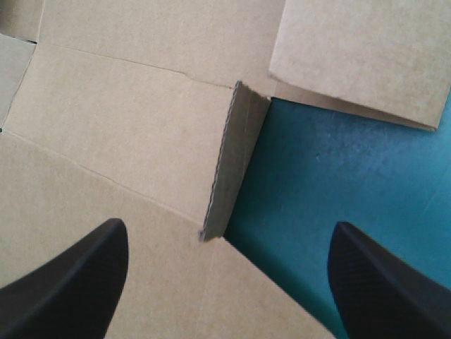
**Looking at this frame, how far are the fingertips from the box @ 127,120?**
~213 mm

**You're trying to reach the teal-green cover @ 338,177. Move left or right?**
right

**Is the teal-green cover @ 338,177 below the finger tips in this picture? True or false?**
false

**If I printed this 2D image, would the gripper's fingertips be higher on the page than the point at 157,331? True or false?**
true

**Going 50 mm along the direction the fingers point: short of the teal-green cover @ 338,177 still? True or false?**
true

